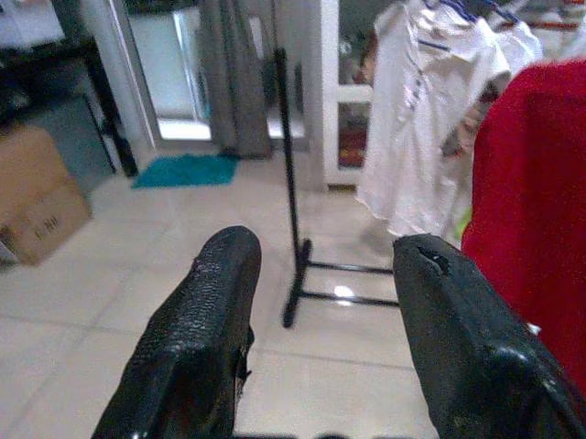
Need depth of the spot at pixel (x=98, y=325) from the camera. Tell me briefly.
It's about 41.2 inches away.

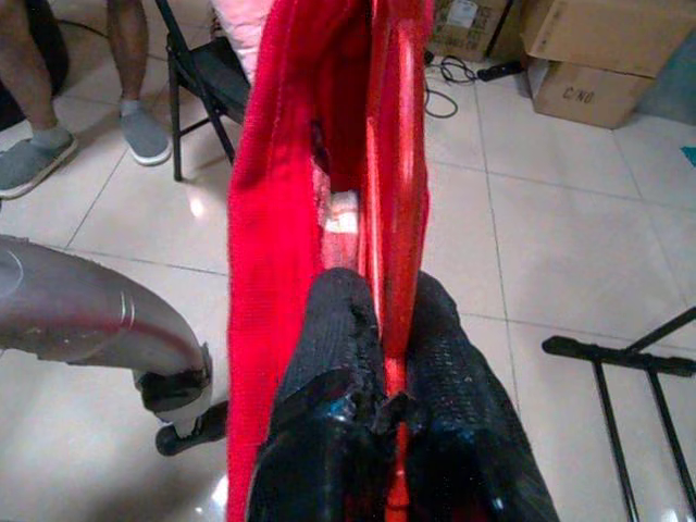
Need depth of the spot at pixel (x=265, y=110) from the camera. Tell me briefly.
It's about 5.1 inches away.

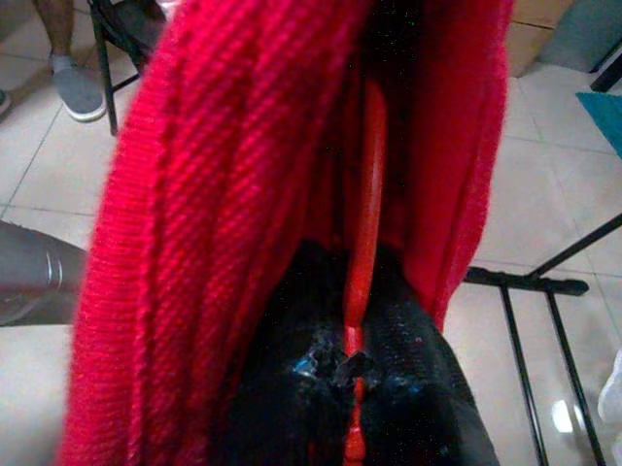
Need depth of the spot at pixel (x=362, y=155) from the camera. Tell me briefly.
It's about 2.9 inches away.

